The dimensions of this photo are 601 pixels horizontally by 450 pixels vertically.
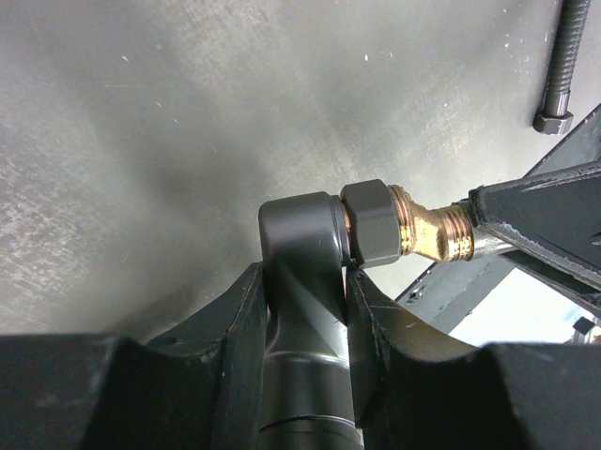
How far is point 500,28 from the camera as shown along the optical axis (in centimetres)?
21.7

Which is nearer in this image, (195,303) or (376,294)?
(376,294)

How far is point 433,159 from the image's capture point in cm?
24.5

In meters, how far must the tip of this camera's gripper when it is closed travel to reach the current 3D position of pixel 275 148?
0.065

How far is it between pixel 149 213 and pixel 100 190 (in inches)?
0.86

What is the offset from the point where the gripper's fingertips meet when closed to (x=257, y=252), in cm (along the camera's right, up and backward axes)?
(-2.7, 0.4, -5.4)

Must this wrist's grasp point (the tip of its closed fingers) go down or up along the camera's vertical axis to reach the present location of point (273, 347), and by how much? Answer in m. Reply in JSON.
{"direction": "down", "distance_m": 0.023}

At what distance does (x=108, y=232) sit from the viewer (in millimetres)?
154

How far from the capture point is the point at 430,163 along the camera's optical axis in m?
0.245

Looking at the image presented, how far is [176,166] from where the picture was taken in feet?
0.512

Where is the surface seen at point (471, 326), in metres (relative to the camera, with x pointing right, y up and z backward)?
(0.188, -0.114, -0.412)

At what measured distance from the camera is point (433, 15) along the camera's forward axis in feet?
0.614

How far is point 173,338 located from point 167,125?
0.098 m

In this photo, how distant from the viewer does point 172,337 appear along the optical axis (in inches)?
3.13

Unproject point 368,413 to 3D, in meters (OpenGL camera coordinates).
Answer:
(0.013, -0.040, -0.077)

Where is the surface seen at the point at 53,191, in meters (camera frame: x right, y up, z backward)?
(-0.094, 0.013, -0.136)

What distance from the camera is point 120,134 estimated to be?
0.455ft

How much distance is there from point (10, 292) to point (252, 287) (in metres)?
0.106

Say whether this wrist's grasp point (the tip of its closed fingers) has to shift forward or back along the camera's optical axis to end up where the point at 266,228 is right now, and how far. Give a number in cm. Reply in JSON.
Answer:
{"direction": "back", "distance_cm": 3.4}

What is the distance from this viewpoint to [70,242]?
148 millimetres

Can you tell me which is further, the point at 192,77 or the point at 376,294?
the point at 192,77

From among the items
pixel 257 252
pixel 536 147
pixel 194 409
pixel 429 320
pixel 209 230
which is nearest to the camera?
pixel 194 409

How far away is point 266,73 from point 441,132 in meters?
0.131

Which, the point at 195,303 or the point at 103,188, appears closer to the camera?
the point at 103,188

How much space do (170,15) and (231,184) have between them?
7.3 centimetres

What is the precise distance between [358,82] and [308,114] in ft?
0.103

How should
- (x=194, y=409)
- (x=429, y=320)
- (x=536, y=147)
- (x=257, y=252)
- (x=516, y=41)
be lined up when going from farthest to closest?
(x=429, y=320), (x=536, y=147), (x=516, y=41), (x=257, y=252), (x=194, y=409)
